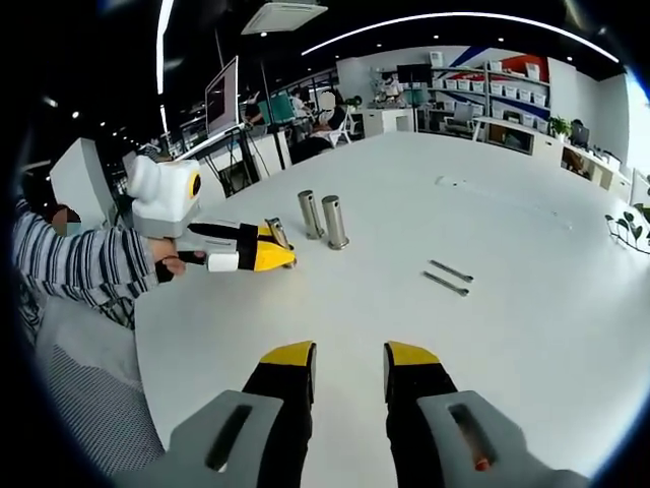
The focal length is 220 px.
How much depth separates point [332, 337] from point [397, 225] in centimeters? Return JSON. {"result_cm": 11.6}
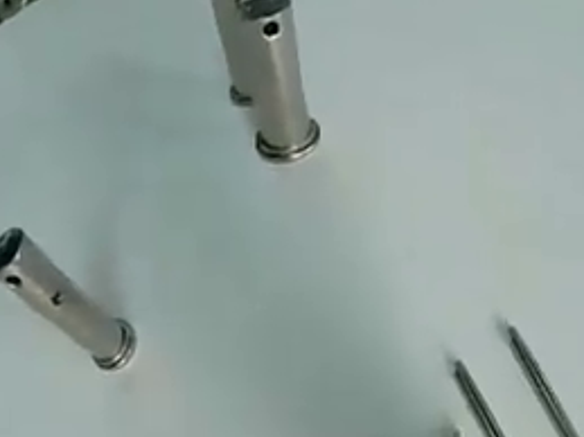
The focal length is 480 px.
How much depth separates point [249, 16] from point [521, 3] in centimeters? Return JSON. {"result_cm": 10.4}
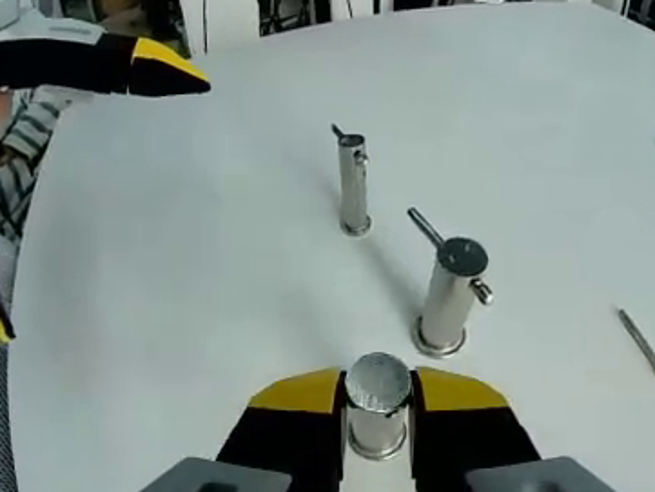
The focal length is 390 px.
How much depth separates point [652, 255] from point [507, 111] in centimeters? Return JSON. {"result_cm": 11.9}
